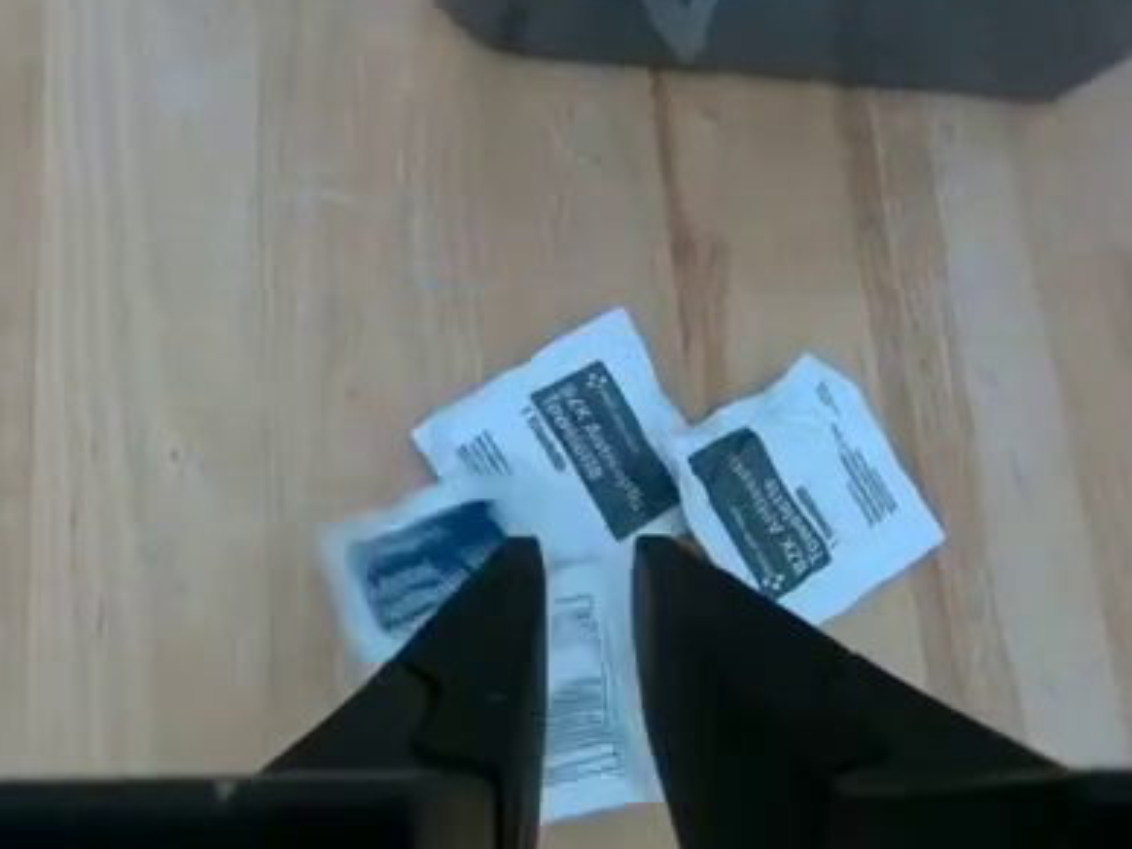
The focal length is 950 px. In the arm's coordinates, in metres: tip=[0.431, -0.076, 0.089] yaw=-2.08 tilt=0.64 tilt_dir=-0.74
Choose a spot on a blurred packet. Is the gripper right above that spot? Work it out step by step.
Blurred packet: at (418, 570)
Where the gripper would land: (471, 612)
Error right in the image ≈ -0.010 m
Error up in the image ≈ 0.008 m
Image right, in the arm's axes = (cos(yaw), sin(yaw)) = (cos(-2.08), sin(-2.08)) = (-0.487, -0.873)
Image up, in the arm's axes = (-sin(yaw), cos(yaw)) = (0.873, -0.487)
Move = error right · image right + error up · image up = -0.010 · (-0.487, -0.873) + 0.008 · (0.873, -0.487) = (0.012, 0.005) m
New position = tip + move = (0.431, -0.076) + (0.012, 0.005) = (0.443, -0.071) m
Length of the move = √(0.012² + 0.005²) = 0.013 m
Lined up (within 0.02 m)? 0.013 < 0.02, so yes
